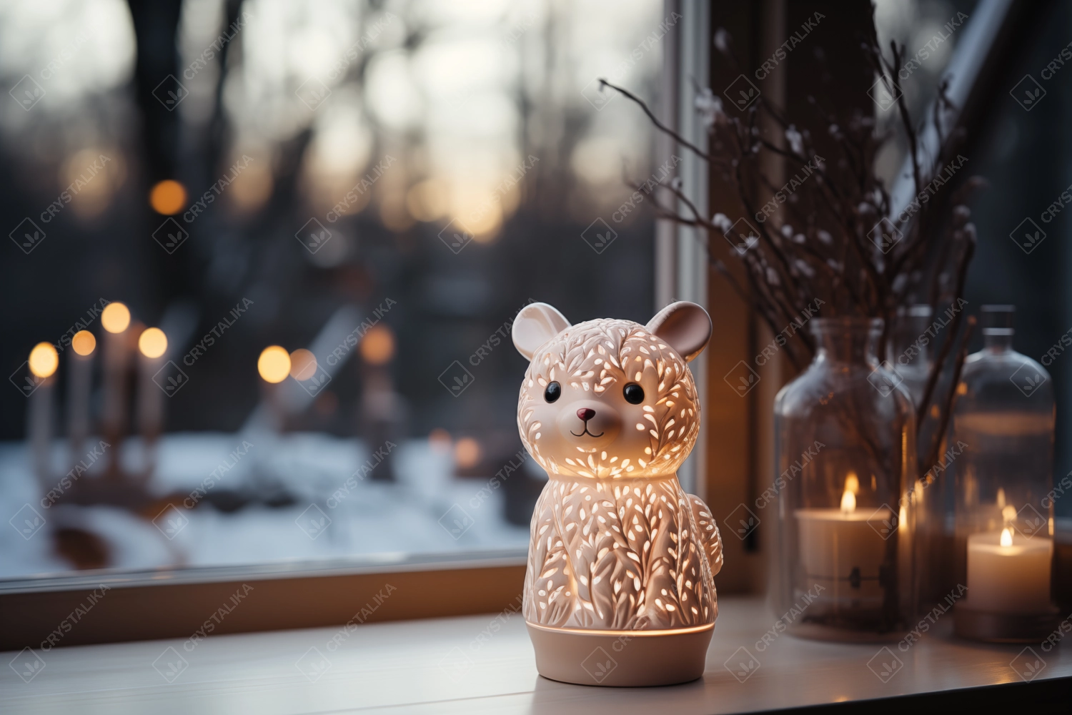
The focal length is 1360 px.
Which one's further back, the round figurine base at pixel column 619, row 656 or the glass candle holder at pixel column 1003, row 489?
A. the glass candle holder
B. the round figurine base
A
Check whether the distance from the camera to point column 582, row 2 exceeds 74 cm.
A. Yes
B. No
A
How far off is point column 30, row 542 from whoever took this picture?
A. 135.9 cm
B. 85.3 cm
B
